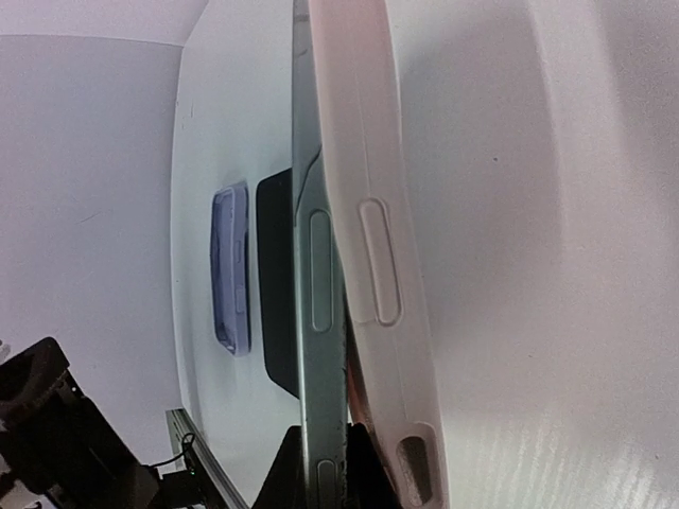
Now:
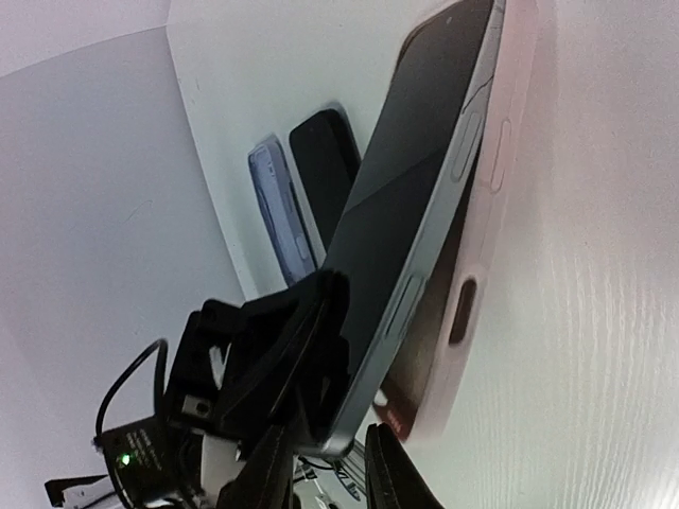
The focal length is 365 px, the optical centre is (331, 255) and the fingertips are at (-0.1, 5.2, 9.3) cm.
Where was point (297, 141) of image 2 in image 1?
[263, 193]
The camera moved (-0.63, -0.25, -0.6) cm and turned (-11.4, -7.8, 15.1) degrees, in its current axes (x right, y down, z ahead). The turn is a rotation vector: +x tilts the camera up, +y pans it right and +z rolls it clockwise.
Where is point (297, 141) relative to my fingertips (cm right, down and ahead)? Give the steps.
In image 1: (263, 193)
Lens distortion: small
Corrected for the turn = (263, 193) rotated by (11.4, 7.8, -15.1) degrees = (287, 132)
Disparity in x = 287 − 297 = -10 px
Pixels from centre = 287 − 331 = -44 px
Depth = (focal length × move right − pixels from centre × move ahead) / disparity = (365 × (-0.63) − (-44) × (-0.6)) / (-10) = (-229.95 − 26.4) / (-10) = -256.35 / (-10) = 25.6 cm
Right of the camera ≈ -2.5 cm
Down from the camera ≈ -8.3 cm
From the fingertips = (right, down, depth) − fingertips = (-2.5, -8.3, 25.6) − (-0.1, 5.2, 9.3) = (-2.4, -13.5, 16.3) cm
Between the fingers? no
